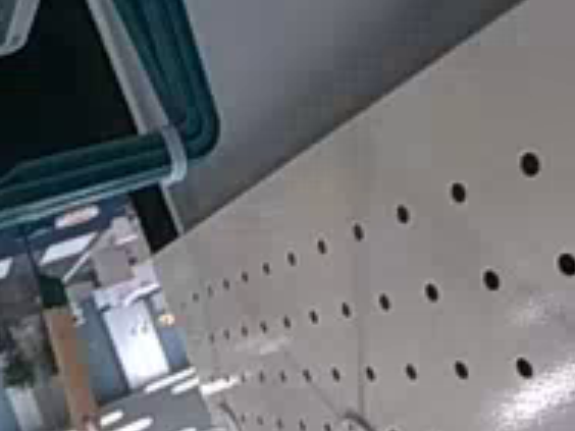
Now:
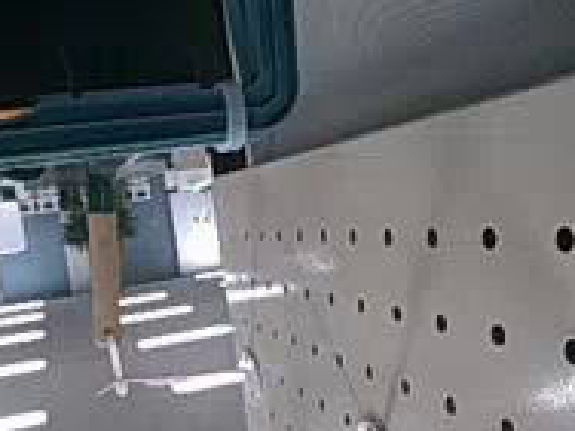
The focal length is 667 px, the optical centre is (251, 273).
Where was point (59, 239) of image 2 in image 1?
[0, 385]
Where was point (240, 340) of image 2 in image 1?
[211, 400]
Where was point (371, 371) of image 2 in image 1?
[337, 372]
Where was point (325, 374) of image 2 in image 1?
[298, 395]
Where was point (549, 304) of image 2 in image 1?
[461, 250]
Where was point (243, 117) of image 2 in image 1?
[182, 151]
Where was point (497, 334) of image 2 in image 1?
[430, 292]
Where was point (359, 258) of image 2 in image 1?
[302, 275]
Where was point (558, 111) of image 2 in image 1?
[424, 95]
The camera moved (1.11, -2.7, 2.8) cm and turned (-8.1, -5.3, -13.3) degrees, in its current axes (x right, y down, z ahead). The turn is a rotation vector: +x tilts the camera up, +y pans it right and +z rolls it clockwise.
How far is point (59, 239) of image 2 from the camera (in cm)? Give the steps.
Same point in image 1: (0, 385)
Lens distortion: small
Corrected for the turn = (0, 385) rotated by (8.1, 5.3, 13.3) degrees = (62, 237)
Shift in x = 62 - 59 = 3 px, too small to triangulate
Depth ≈ 769.1 cm
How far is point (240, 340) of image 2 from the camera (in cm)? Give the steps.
Same point in image 1: (211, 400)
Lens distortion: small
Corrected for the turn = (211, 400) rotated by (8.1, 5.3, 13.3) degrees = (256, 300)
Shift in y = 300 - 340 = -40 px
Pixels from centre = 300 - 273 = 27 px
Depth = (focal length × move down - pixels from centre × move ahead) / shift = (667 × (-2.7) - 27 × 2.8) / (-40) = (-1800.9 - 75.6) / (-40) = -1876.5 / (-40) = 46.9 cm
